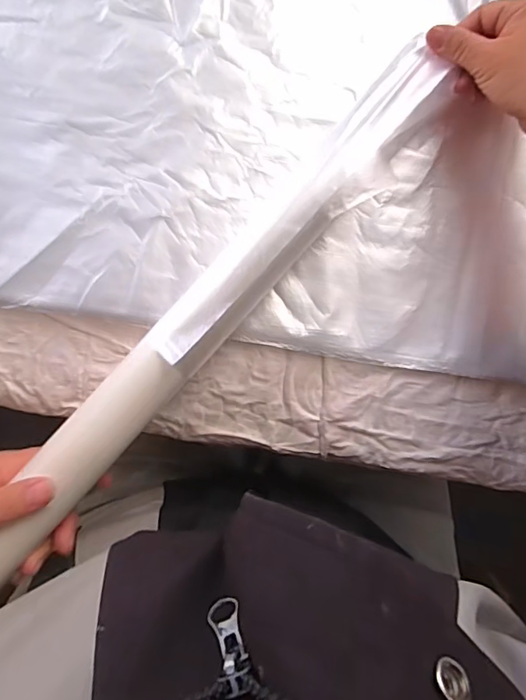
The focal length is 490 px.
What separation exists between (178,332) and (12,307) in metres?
0.122

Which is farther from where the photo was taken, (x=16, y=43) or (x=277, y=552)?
(x=16, y=43)

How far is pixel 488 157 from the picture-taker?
1.148 ft

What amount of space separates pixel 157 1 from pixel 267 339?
10.48 inches

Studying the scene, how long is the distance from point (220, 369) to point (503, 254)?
217mm

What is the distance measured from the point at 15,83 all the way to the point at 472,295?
36.5cm

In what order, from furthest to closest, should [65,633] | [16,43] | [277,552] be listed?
[16,43] > [65,633] > [277,552]

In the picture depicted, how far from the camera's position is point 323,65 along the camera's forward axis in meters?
0.343

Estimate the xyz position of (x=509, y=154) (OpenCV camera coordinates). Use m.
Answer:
(0.180, -0.145, 0.349)

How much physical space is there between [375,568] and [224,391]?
0.199 metres

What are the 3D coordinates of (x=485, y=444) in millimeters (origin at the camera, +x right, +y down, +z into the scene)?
(152, 61, 359)

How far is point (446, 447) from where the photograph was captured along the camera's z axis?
0.358 m

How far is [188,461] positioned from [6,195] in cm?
27.3

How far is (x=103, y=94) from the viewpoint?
1.079 ft

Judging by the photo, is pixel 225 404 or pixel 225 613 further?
pixel 225 404

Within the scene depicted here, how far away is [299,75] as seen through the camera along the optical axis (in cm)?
34.2

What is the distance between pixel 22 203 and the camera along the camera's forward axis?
327 millimetres

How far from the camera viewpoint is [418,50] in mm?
327

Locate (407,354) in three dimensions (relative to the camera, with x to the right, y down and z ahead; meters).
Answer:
(0.099, 0.000, 0.347)

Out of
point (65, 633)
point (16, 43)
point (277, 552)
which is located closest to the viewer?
point (277, 552)

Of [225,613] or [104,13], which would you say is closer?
[225,613]

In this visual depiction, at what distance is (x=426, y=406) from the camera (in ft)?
1.168

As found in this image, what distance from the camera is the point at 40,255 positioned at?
12.86 inches
